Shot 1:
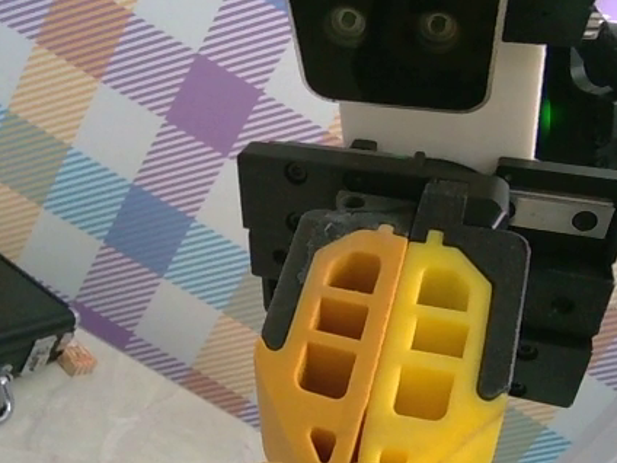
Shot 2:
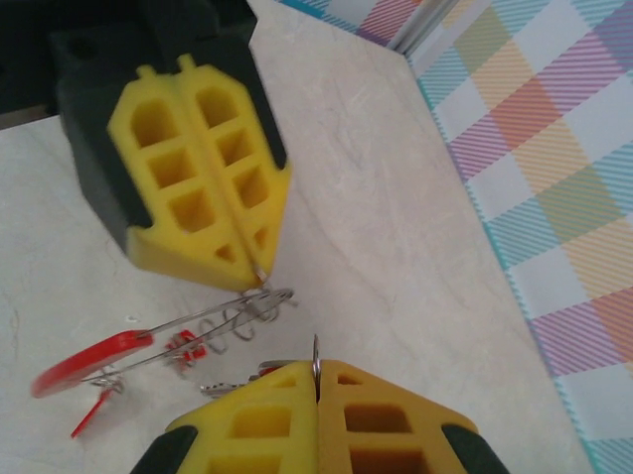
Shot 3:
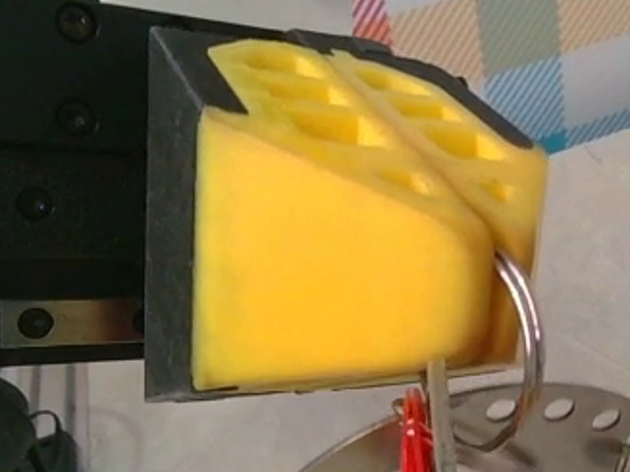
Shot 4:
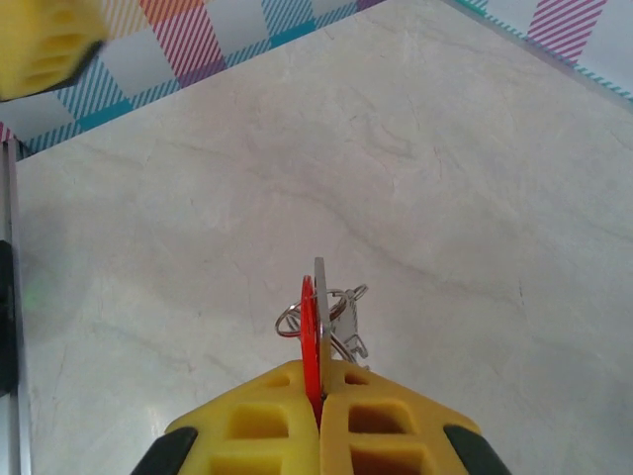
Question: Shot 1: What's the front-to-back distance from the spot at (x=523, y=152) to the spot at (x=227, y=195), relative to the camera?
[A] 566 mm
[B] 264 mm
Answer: A

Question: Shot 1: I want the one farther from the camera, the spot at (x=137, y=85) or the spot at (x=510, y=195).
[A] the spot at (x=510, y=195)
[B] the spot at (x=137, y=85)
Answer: B

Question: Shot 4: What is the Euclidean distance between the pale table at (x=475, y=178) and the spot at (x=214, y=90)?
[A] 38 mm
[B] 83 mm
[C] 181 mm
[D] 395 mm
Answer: D

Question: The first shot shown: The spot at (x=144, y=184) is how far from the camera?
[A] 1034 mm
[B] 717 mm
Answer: B

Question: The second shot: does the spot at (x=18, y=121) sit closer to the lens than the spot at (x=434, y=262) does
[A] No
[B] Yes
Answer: B

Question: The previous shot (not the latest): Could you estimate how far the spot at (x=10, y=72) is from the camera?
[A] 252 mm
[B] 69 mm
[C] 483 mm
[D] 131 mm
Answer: D

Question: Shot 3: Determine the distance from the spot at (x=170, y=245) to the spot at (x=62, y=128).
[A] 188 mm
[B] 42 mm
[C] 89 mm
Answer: B

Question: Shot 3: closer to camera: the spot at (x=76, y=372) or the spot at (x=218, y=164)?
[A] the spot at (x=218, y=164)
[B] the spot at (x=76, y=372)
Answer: A

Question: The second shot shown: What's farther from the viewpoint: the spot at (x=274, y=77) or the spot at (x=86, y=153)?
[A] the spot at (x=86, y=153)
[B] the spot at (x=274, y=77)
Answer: B

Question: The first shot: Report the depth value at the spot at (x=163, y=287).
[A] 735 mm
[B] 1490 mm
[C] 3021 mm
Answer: A

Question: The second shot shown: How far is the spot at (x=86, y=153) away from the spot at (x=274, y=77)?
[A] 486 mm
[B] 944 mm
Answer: A

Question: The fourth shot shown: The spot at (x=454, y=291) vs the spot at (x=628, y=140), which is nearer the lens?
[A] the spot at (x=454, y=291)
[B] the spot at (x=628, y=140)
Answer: A

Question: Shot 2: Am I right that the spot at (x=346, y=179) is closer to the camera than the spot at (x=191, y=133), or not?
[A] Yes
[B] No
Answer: B

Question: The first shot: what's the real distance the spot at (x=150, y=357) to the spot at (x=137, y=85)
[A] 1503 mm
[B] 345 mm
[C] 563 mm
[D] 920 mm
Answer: B

